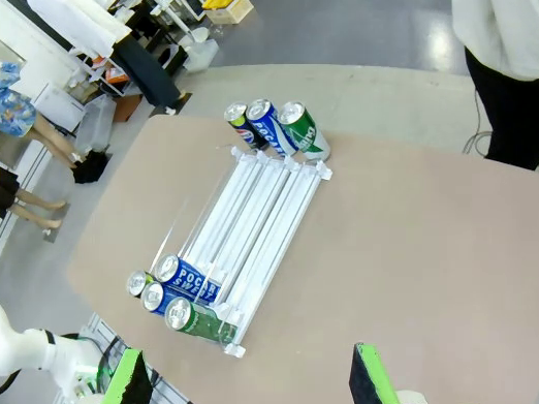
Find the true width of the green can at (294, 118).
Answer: Around 0.048m
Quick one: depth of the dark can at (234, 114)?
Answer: Around 0.732m
